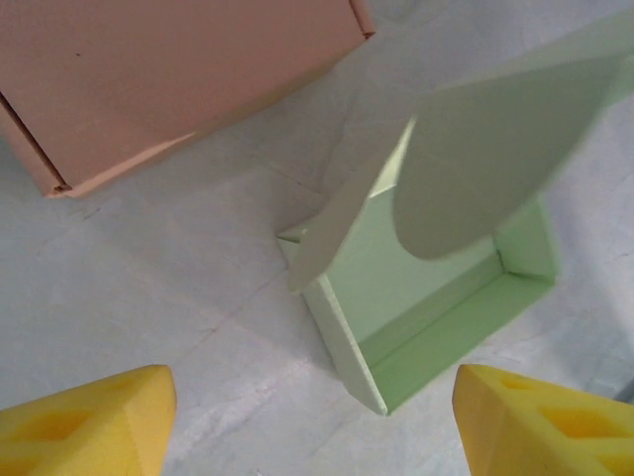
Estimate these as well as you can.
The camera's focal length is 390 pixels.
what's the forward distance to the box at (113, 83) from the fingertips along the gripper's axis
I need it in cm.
8.0 cm from the fingertips.

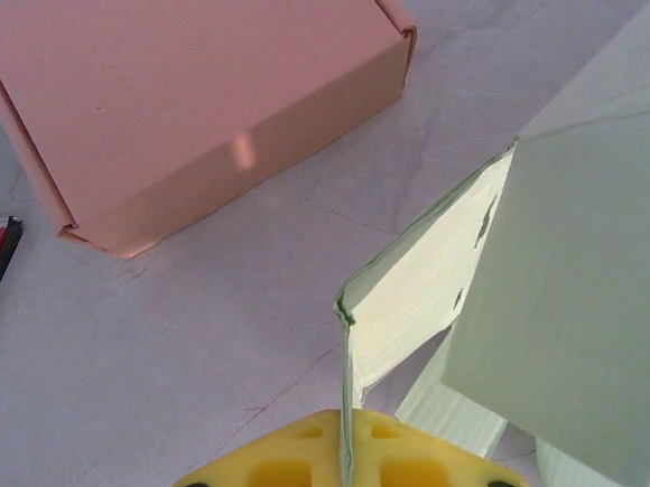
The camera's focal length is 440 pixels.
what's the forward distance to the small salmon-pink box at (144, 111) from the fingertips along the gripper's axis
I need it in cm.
10.4 cm from the fingertips.

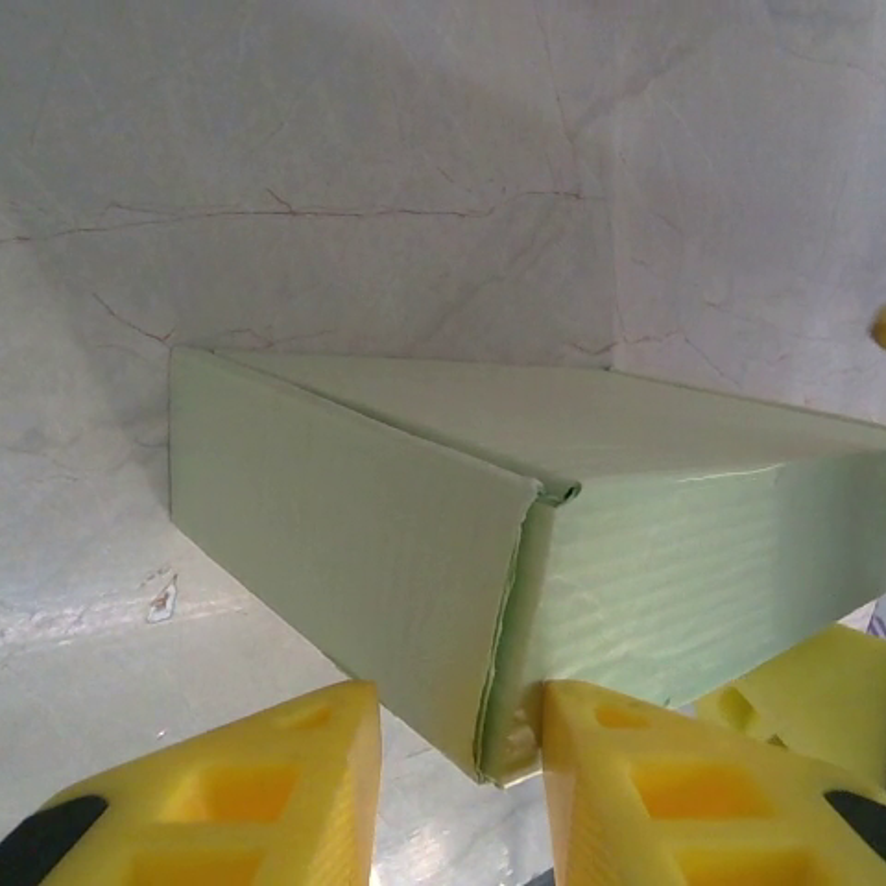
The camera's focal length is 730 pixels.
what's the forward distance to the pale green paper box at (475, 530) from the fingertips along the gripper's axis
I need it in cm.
0.5 cm from the fingertips.

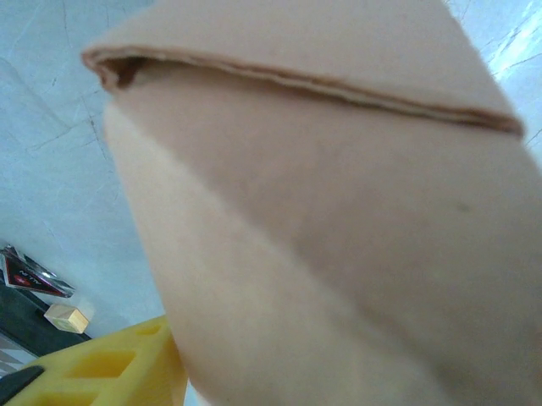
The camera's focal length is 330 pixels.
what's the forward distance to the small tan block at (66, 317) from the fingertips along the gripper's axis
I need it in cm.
17.8 cm from the fingertips.

